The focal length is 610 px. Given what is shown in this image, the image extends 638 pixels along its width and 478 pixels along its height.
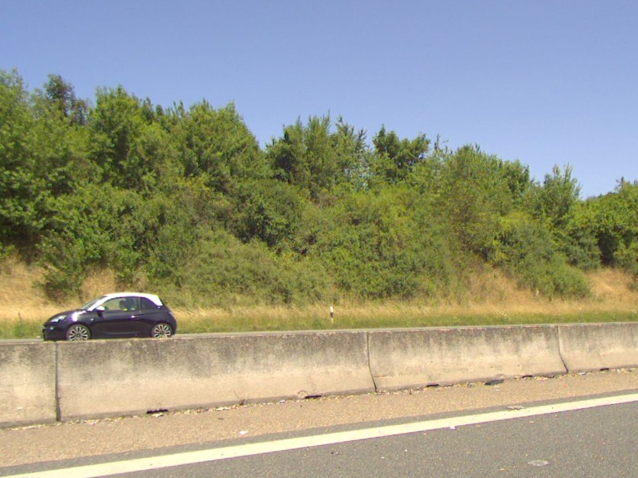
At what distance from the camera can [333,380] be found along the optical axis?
7.95 m

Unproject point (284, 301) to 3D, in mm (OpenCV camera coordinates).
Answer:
(-1734, 3074, 30727)

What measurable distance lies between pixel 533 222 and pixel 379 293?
698 inches

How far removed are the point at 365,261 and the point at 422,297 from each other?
13.0ft

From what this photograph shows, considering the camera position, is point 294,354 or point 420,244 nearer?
point 294,354

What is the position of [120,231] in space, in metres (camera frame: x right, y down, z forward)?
(-9.65, -0.32, 29.76)

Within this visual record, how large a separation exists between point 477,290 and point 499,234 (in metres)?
6.66

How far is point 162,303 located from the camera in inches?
702

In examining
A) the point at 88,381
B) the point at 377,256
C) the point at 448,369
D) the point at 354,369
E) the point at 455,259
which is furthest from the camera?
the point at 455,259

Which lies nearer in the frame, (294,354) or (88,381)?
(88,381)

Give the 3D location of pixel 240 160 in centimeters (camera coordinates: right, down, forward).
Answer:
(-498, -480, 3908)

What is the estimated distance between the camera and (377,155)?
49.4m

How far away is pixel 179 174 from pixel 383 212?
12.6 m

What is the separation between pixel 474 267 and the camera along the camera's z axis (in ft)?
136

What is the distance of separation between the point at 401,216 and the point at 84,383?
34.4m

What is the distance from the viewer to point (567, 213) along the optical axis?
5193 cm

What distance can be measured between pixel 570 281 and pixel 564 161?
12623 millimetres

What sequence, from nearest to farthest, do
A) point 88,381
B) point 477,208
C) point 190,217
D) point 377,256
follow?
point 88,381 → point 190,217 → point 377,256 → point 477,208

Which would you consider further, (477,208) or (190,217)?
(477,208)

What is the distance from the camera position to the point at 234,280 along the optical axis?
29.9 m

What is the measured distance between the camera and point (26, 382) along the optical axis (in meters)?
6.18

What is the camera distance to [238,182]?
34.8m

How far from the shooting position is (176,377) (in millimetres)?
6972
